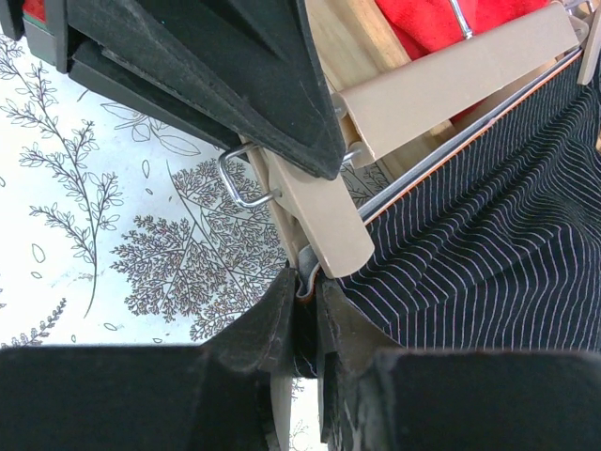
farther target (point x=29, y=32, point x=110, y=120) = point x=110, y=120
distance from camera to point x=323, y=168 = 13cm
point x=563, y=39 camera distance = 22cm
camera depth of point x=116, y=166 = 19cm
nearer the camera, point x=483, y=41 or point x=552, y=292 = point x=483, y=41
point x=483, y=41 / point x=552, y=292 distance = 13cm
